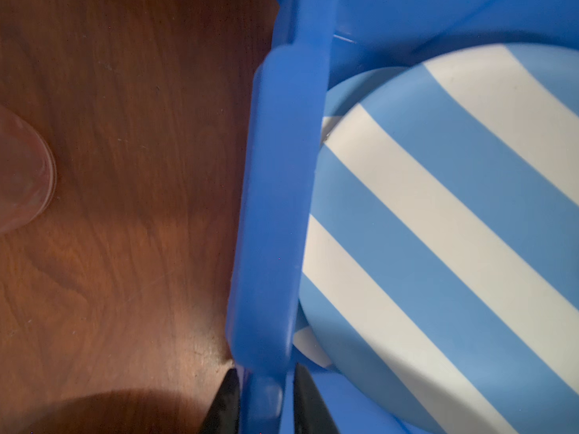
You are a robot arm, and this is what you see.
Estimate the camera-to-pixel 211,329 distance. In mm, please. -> 171 millimetres.
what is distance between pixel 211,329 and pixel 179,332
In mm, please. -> 20 millimetres.
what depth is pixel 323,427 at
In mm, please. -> 65 millimetres.
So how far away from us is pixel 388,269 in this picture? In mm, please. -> 155 millimetres.
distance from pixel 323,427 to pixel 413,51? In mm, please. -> 194 millimetres.
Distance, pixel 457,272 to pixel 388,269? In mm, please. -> 35 millimetres.
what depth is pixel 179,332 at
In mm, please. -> 164 millimetres.
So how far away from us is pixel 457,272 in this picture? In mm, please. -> 150 millimetres.
